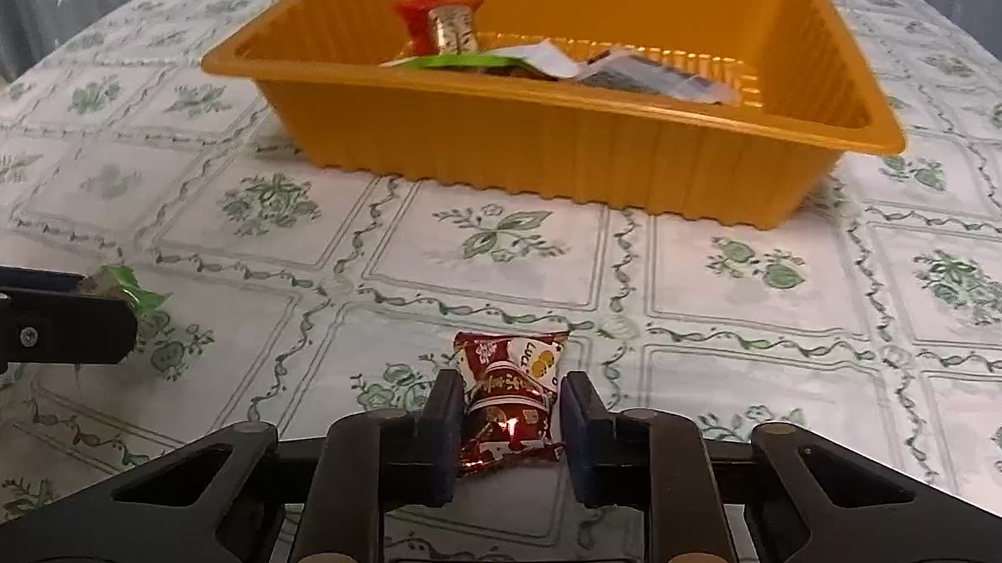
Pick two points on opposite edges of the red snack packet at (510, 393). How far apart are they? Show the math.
Physical span ≈ 3.1 cm
Edges: (510, 335), (510, 463)
Span in the image = 463 - 335 = 128 px
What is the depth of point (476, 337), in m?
0.151
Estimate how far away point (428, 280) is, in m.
0.226
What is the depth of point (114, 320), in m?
0.151
